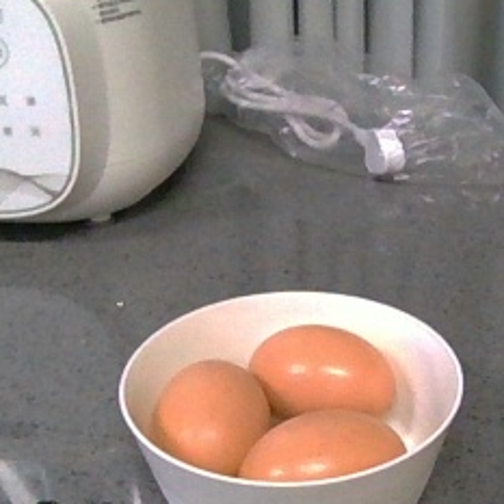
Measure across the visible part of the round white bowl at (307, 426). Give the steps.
True size ≈ 11.0 cm
Edge pixels: (128, 426), (448, 426)
Size in pixels = 448 - 128 = 320 px
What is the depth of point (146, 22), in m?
0.484
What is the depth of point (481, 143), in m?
0.593
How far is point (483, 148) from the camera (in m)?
0.593
